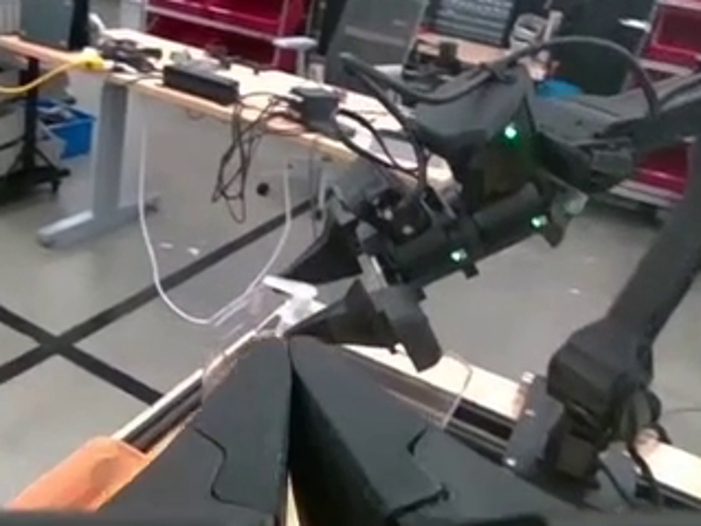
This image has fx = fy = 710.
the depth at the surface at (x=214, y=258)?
Its depth is about 2.96 metres.
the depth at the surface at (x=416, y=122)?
Its depth is about 0.51 metres.
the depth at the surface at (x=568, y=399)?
Its depth is about 0.77 metres.
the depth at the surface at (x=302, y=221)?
Its depth is about 3.54 metres.
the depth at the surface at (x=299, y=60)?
Its depth is about 3.69 metres.
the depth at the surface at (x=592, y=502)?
Its depth is about 0.76 metres.
